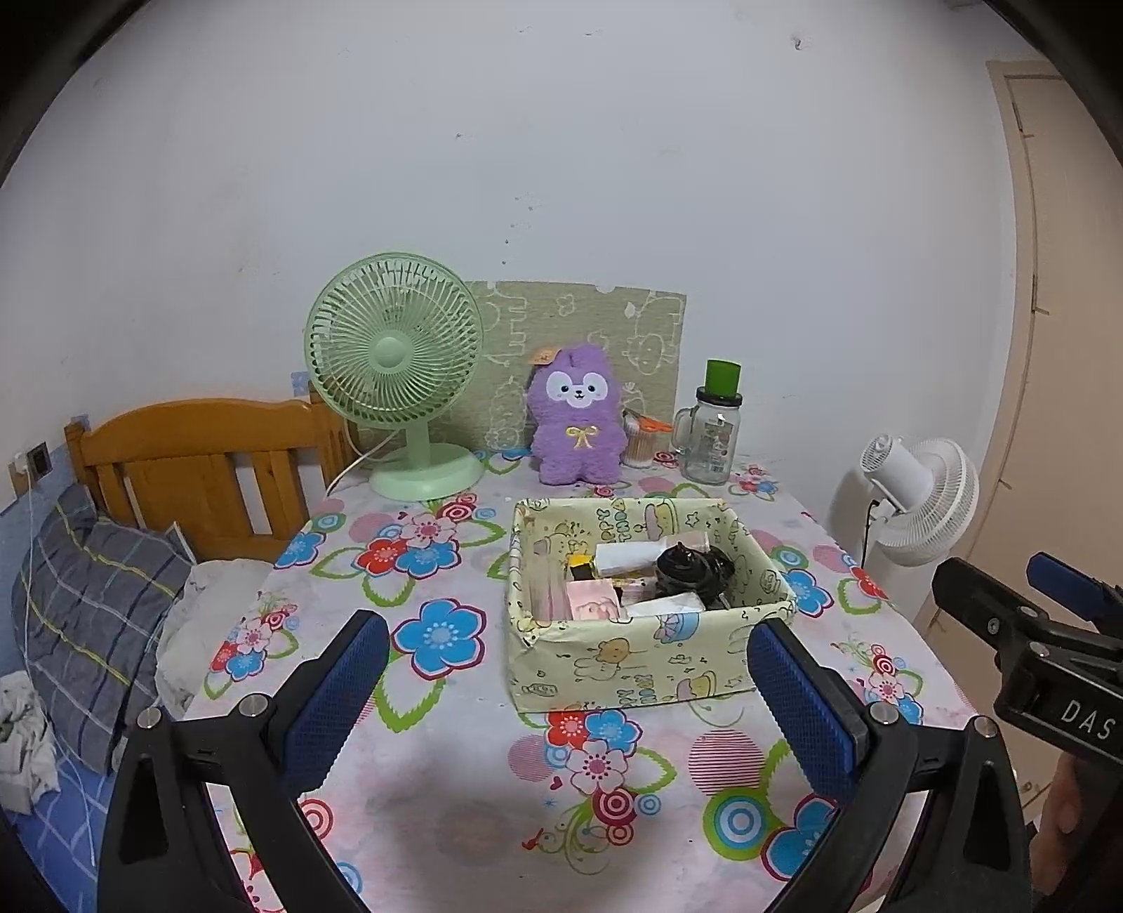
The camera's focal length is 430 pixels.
**Question:** To move the view from the green desk fan over to the purple plush bunny, should the camera pan right or left?
**Answer:** right

**Question:** For the green desk fan to have a larger x coordinate than the purple plush bunny, which way must the x-axis increase across the image: right or left?
**Answer:** left

